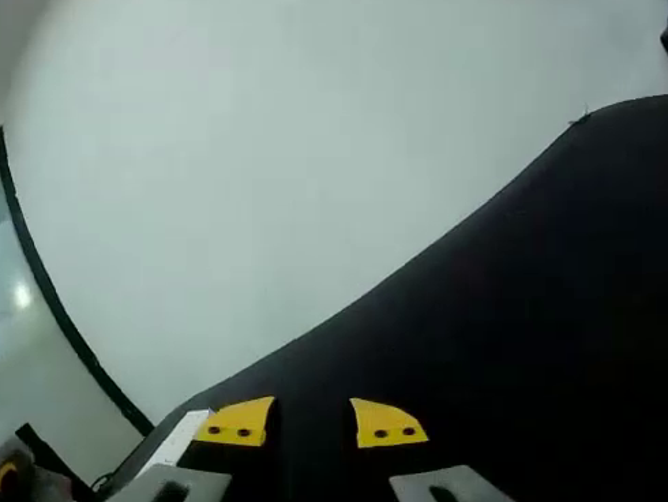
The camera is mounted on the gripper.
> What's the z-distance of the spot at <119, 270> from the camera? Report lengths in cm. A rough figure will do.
56 cm
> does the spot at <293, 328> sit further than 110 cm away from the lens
nope
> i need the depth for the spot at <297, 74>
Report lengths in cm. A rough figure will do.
40 cm
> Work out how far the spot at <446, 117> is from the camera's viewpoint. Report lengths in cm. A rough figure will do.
38 cm
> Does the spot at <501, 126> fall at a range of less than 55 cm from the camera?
yep
